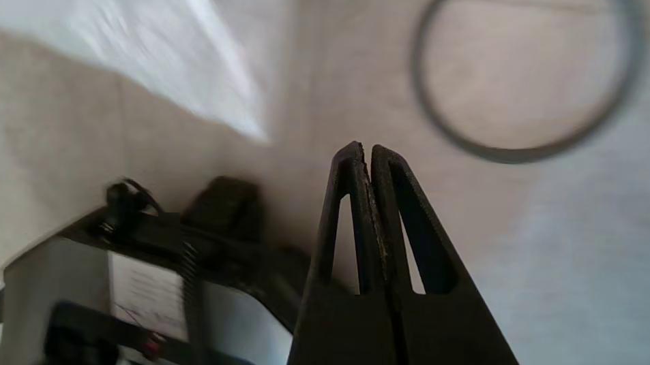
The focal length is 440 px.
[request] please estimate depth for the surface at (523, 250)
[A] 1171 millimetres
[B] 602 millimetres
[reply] B
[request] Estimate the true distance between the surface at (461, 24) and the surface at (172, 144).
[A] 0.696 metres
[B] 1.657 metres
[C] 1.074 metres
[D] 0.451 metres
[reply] D
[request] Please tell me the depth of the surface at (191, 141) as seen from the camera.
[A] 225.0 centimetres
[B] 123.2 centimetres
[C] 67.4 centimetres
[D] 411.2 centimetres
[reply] C
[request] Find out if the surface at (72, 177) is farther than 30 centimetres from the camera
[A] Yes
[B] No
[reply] A
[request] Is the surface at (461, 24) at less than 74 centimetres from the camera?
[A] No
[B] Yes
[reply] B
